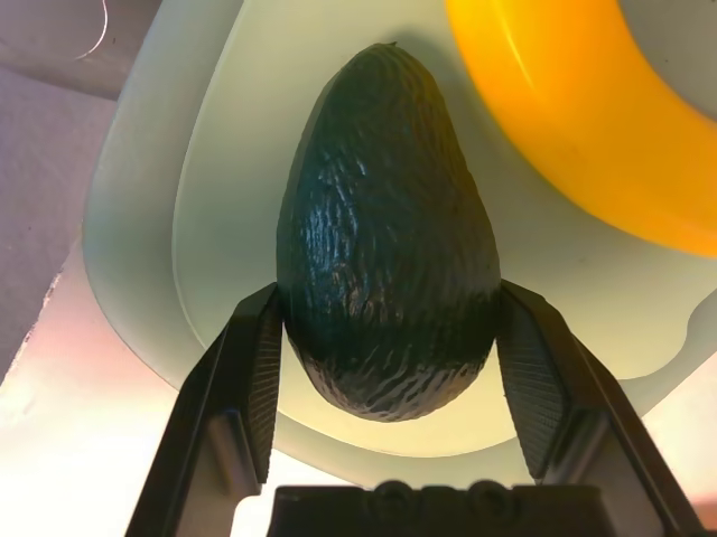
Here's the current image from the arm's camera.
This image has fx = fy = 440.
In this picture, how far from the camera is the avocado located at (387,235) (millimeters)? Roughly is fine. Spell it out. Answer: ninety-six millimetres
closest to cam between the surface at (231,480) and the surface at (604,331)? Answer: the surface at (231,480)
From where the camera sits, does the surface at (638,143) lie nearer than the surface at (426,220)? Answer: no
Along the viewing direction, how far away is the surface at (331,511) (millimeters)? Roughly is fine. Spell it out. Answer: sixty millimetres
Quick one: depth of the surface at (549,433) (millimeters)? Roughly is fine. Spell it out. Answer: eighty-six millimetres
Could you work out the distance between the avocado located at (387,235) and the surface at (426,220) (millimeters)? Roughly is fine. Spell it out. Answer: nine millimetres
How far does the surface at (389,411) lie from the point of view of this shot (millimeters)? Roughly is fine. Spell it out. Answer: one hundred eleven millimetres
